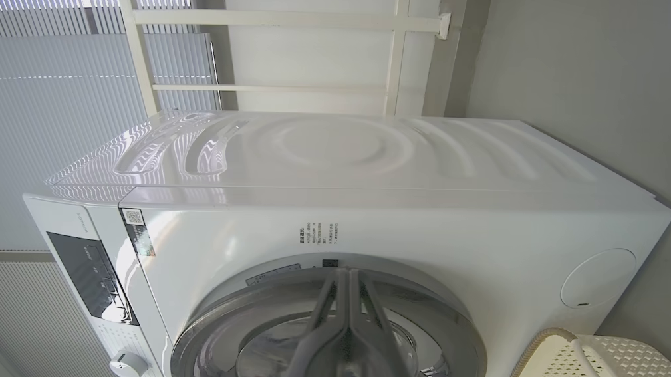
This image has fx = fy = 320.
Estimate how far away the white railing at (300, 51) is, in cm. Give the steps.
Real size ~ 78.9 cm
Opposite edges: (130, 51), (403, 51)
Apparent size = 403 - 130 = 273 px
Distance = focal length * real size / apparent size = 320 * 78.9 / 273 = 92.5 cm
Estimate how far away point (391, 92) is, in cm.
101.1
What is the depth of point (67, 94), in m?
1.043
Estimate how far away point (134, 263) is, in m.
0.405
